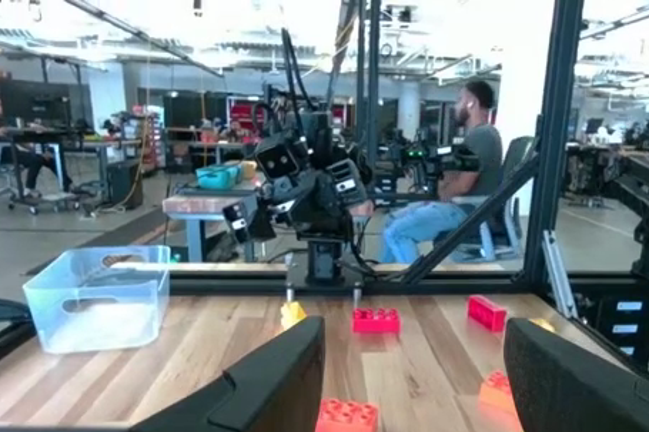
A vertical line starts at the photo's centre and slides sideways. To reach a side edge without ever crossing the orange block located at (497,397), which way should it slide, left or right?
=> Left.
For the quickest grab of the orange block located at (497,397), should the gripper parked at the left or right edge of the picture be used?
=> Right.
